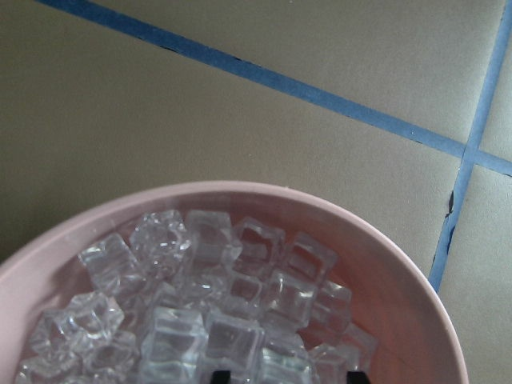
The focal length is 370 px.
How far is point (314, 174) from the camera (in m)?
0.23
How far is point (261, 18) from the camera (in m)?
0.22
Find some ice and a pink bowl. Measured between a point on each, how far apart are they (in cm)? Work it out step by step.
Ice: pixel (262, 240), depth ≈ 17.9 cm
Pink bowl: pixel (397, 306), depth ≈ 16.6 cm
Offset across the image ≈ 6.7 cm
Depth offset = 17.9 - 16.6 = 1.3 cm
Total distance = √(offset across the image² + depth offset²) = √(6.7² + 1.3²) = 6.8 cm
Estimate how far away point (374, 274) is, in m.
0.17
